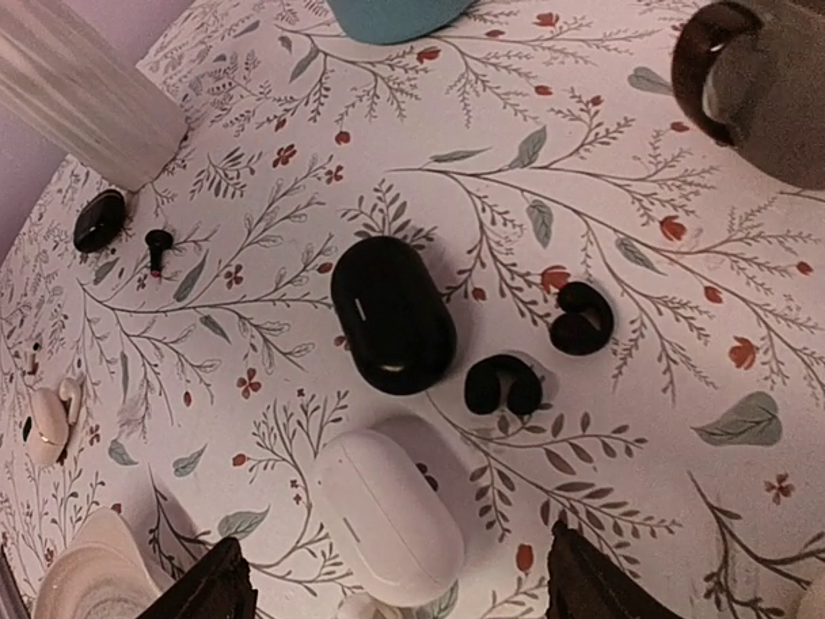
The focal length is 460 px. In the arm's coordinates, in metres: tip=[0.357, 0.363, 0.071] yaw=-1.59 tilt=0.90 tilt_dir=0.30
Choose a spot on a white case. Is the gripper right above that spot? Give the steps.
White case: at (392, 528)
Going straight down, the gripper lands at: (455, 541)
Offset right in the image ~ -0.018 m
Offset up in the image ~ 0.006 m
Image right, in the arm's axes = (cos(yaw), sin(yaw)) = (cos(-1.59), sin(-1.59)) = (-0.019, -1.000)
Image up, in the arm's axes = (-sin(yaw), cos(yaw)) = (1.000, -0.019)
Move = offset right * image right + offset up * image up = -0.018 * (-0.019, -1.000) + 0.006 * (1.000, -0.019) = (0.006, 0.018) m
Goal = tip + move = (0.357, 0.363) + (0.006, 0.018) = (0.363, 0.381) m
Distance to move = sqrt(0.006**2 + 0.018**2) = 0.019 m
Lined up (within 0.02 m)? 0.019 < 0.02, so yes
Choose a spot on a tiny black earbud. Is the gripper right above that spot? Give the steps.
Tiny black earbud: at (582, 331)
Going straight down, the gripper lands at: (455, 541)
Offset right in the image ~ 0.048 m
Offset up in the image ~ 0.067 m
Image right, in the arm's axes = (cos(yaw), sin(yaw)) = (cos(-1.59), sin(-1.59)) = (-0.019, -1.000)
Image up, in the arm's axes = (-sin(yaw), cos(yaw)) = (1.000, -0.019)
Move = offset right * image right + offset up * image up = 0.048 * (-0.019, -1.000) + 0.067 * (1.000, -0.019) = (0.066, -0.049) m
Goal = tip + move = (0.357, 0.363) + (0.066, -0.049) = (0.423, 0.314) m
Distance to move = sqrt(0.066**2 + (-0.049)**2) = 0.082 m
Lined up (within 0.02 m)? 0.082 >= 0.02, so no
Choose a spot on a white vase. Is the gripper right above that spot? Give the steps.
White vase: at (48, 37)
Going straight down, the gripper lands at: (455, 541)
Offset right in the image ~ -0.199 m
Offset up in the image ~ 0.257 m
Image right, in the arm's axes = (cos(yaw), sin(yaw)) = (cos(-1.59), sin(-1.59)) = (-0.019, -1.000)
Image up, in the arm's axes = (-sin(yaw), cos(yaw)) = (1.000, -0.019)
Move = offset right * image right + offset up * image up = -0.199 * (-0.019, -1.000) + 0.257 * (1.000, -0.019) = (0.261, 0.194) m
Goal = tip + move = (0.357, 0.363) + (0.261, 0.194) = (0.618, 0.557) m
Distance to move = sqrt(0.261**2 + 0.194**2) = 0.325 m
Lined up (within 0.02 m)? 0.325 >= 0.02, so no
